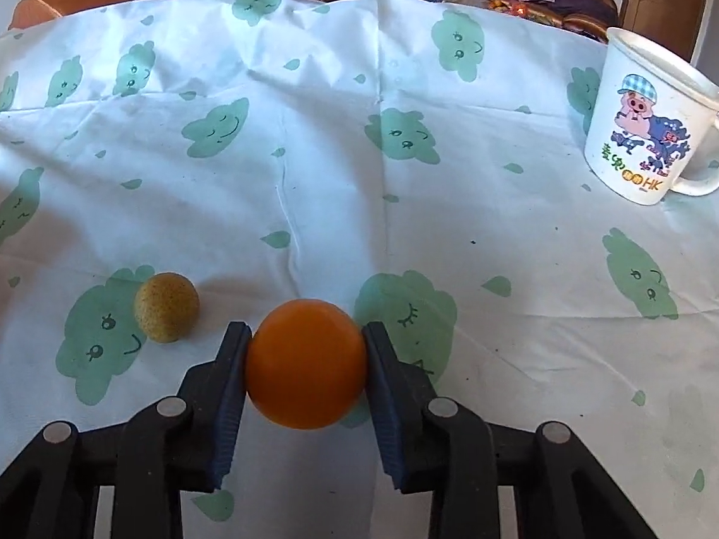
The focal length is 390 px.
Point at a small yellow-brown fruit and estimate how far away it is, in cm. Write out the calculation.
Pixel: (166, 304)
Opposite edges: (152, 276), (181, 337)
Apparent size = sqrt((181 - 152)^2 + (337 - 276)^2) = 68 px
Actual size ≈ 2.5 cm
Depth = focal length * actual size / apparent size = 390 * 2.5 / 68 = 14.3 cm
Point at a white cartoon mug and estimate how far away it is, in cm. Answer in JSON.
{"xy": [633, 161], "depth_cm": 17.4}
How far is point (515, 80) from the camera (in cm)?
25.4
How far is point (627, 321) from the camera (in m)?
0.132
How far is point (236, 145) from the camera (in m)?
0.231
